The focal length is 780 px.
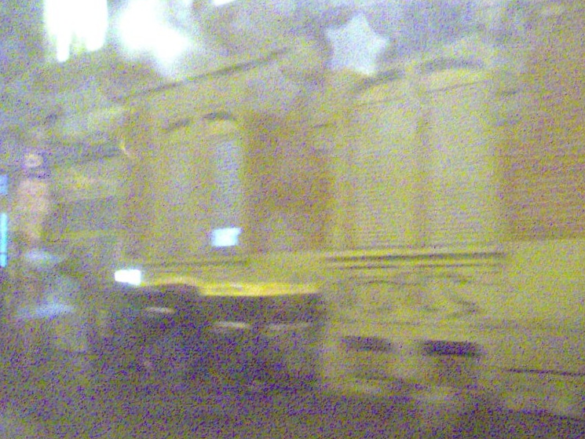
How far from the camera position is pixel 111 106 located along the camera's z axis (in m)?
13.6

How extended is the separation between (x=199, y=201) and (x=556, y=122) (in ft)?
19.1

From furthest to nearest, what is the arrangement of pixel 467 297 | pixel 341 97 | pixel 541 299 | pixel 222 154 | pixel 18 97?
pixel 18 97
pixel 222 154
pixel 341 97
pixel 467 297
pixel 541 299

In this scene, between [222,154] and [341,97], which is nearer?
[341,97]

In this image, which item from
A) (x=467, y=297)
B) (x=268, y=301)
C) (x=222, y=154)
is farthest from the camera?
(x=222, y=154)

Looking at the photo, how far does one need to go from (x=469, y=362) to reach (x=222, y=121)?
546 centimetres

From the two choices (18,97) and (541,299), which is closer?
(541,299)

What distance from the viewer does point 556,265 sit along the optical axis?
767 cm

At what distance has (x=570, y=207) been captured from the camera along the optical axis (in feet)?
25.1

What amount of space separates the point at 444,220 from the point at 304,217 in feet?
6.67

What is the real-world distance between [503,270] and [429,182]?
144 centimetres

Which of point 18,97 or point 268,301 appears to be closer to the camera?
point 268,301

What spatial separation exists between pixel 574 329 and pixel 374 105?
3.74 metres

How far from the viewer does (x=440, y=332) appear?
27.7 ft

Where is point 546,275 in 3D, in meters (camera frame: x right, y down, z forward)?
(2.57, 0.55, 7.73)

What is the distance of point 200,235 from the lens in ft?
39.0

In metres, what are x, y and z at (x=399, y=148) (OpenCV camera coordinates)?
(1.30, -0.82, 9.41)

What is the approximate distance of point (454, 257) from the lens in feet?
27.7

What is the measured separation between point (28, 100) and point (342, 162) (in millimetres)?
8361

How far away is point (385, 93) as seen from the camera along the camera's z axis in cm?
957

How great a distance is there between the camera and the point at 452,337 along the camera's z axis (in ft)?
27.3

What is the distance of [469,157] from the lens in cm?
870

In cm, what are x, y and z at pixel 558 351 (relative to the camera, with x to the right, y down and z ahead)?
(259, 124, 742)
